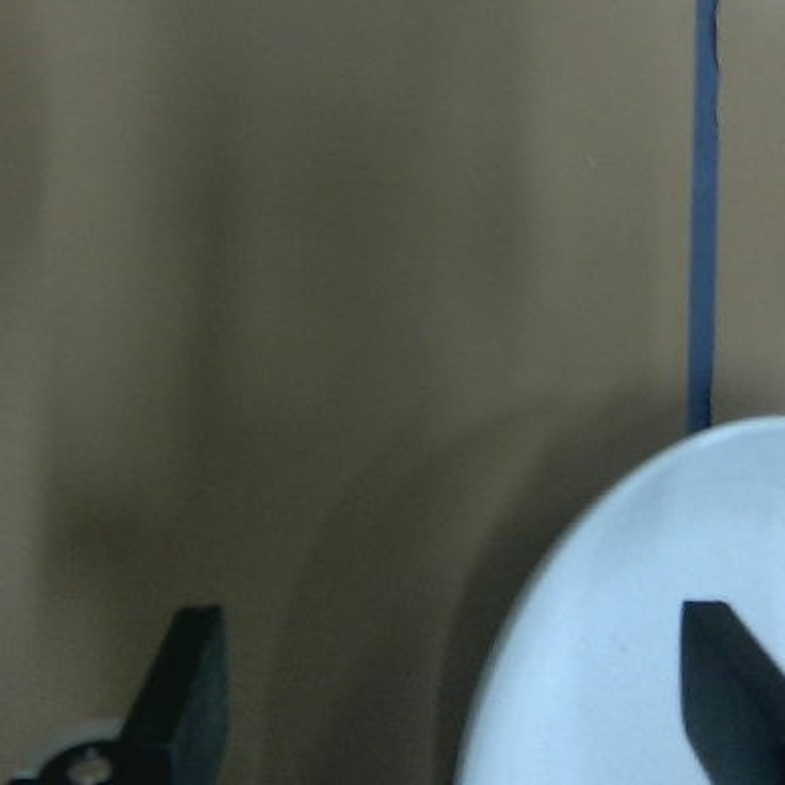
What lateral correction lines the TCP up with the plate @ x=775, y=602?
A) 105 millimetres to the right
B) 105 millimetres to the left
A) 105 millimetres to the right
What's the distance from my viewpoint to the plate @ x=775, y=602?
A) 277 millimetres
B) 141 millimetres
A) 277 millimetres
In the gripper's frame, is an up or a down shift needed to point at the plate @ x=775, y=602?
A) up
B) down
B) down
